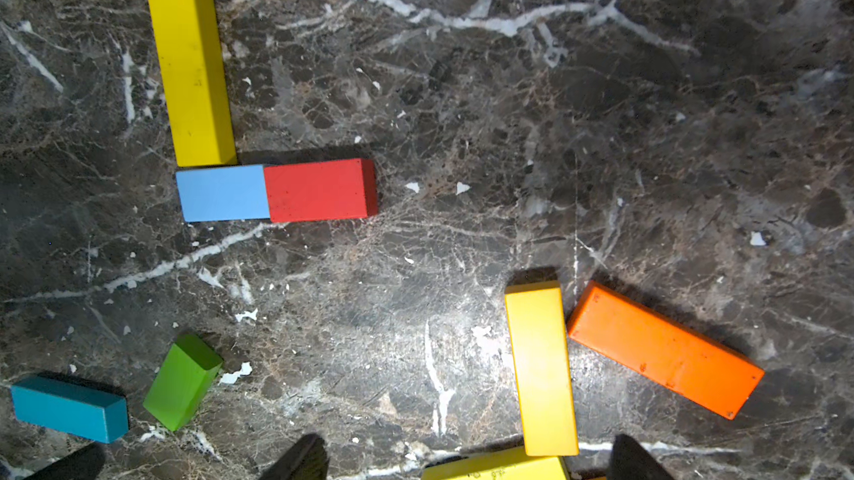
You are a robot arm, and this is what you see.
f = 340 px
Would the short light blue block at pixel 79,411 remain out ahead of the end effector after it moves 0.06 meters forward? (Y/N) Y
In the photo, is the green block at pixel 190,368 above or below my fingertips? above
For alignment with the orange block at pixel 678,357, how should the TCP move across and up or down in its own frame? right by 0.105 meters, down by 0.030 meters
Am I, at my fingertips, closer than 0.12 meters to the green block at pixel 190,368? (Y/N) N
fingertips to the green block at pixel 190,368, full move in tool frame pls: left by 0.181 meters, down by 0.076 meters, forward by 0.104 meters
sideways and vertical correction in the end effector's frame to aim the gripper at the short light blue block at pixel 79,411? left by 0.285 meters, down by 0.121 meters
